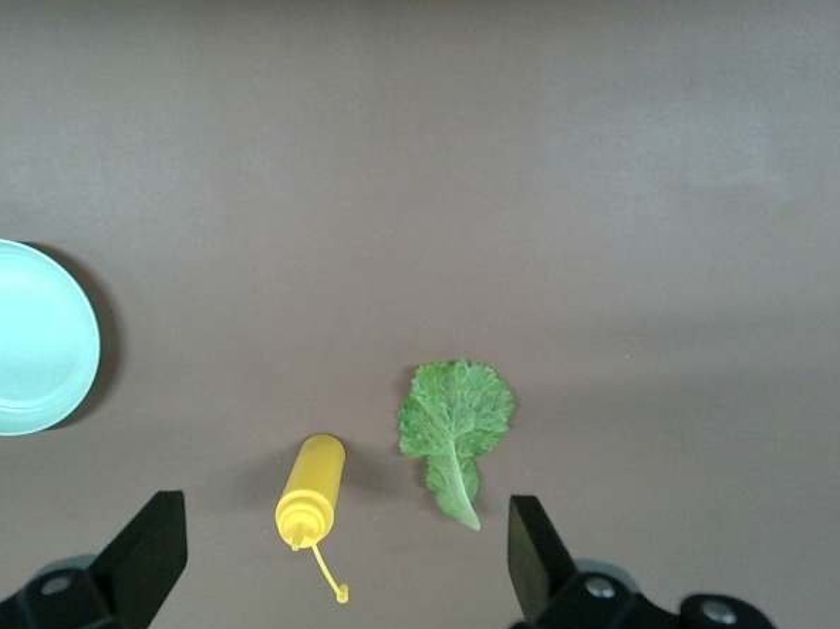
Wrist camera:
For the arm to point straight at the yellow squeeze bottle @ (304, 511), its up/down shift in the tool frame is 0.13m down.
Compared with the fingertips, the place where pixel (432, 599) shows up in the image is lower.
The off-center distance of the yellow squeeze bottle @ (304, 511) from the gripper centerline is 0.05m left.
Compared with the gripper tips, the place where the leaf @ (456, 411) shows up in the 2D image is higher.
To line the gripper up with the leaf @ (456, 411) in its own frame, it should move 0.08m right and 0.09m down.
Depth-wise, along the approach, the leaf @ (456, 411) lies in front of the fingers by 0.38m.
